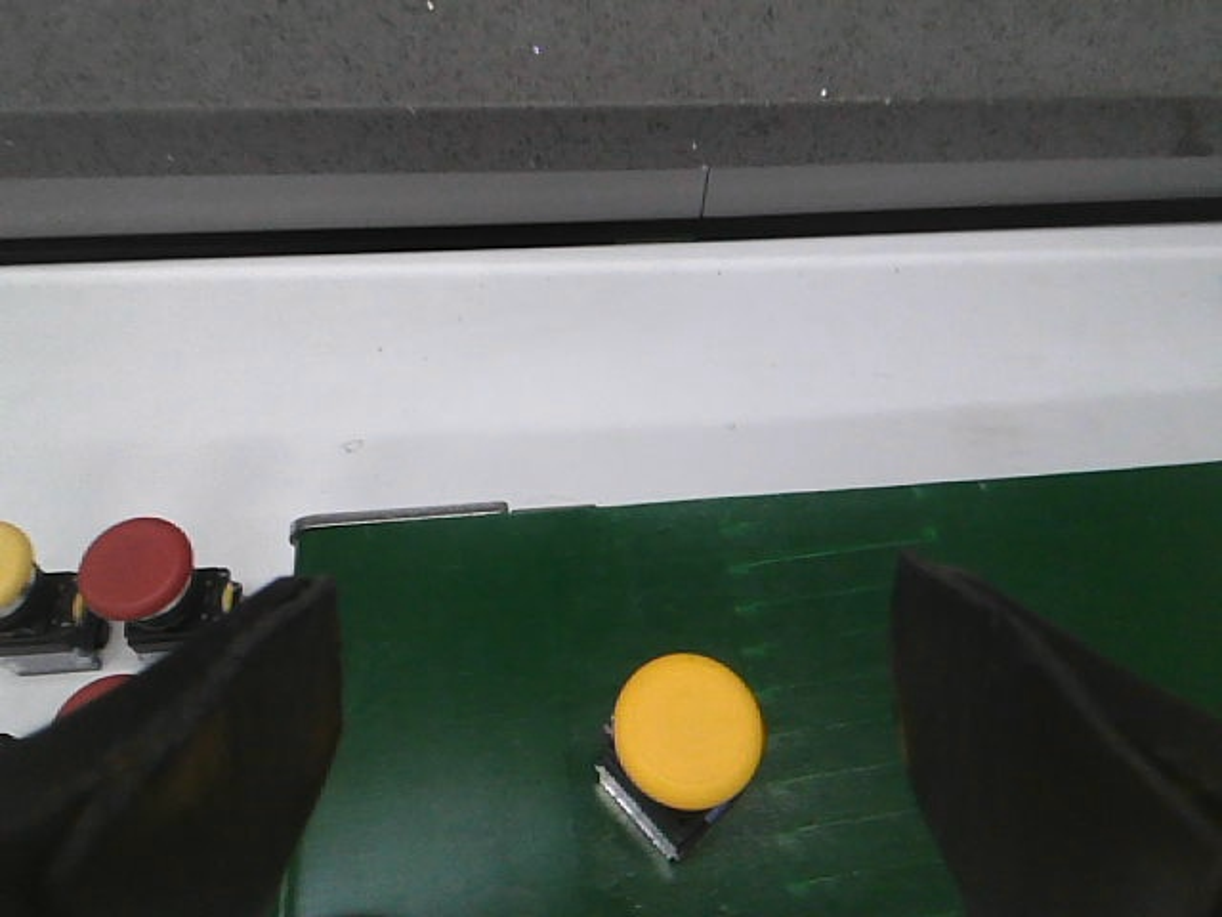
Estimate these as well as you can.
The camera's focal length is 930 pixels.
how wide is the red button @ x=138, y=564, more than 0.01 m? yes
